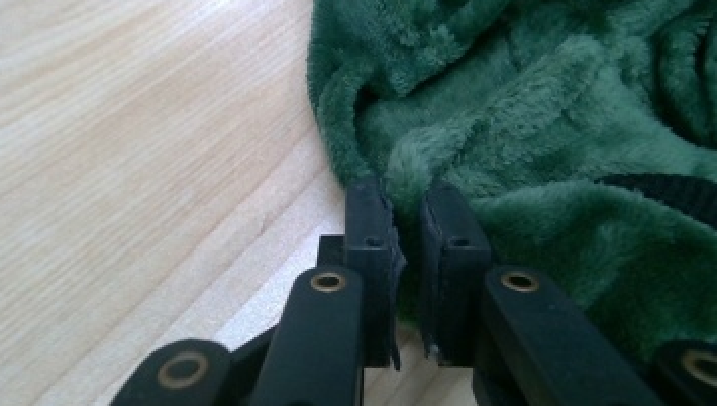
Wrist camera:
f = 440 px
Question: How far does the spot at (461, 303) lie from the point of view of this shot?
Answer: 7.8 centimeters

Question: How far does the spot at (675, 89) lie from the point of view of this shot?
Answer: 12.7 centimeters

Question: How far does the spot at (27, 289) lie from the point of view of this shot?
Answer: 11.8 centimeters

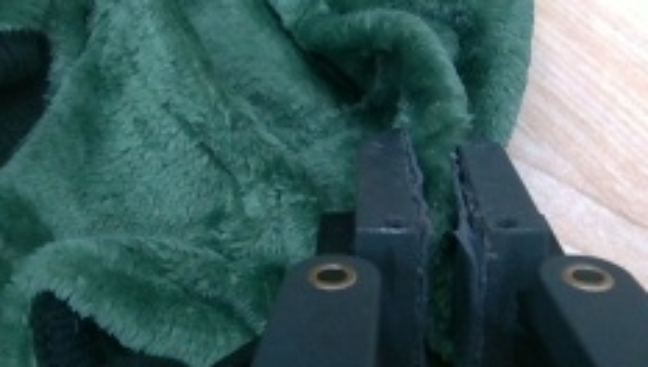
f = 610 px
Question: How far does the spot at (588, 98) lie from the point of view of this shot?
Answer: 15.0 centimeters

Question: How far does the spot at (627, 196) lie from the point of view of this shot?
Answer: 13.9 centimeters

Question: How far does the spot at (31, 118) lie from the point of view of this shot?
Answer: 12.2 centimeters

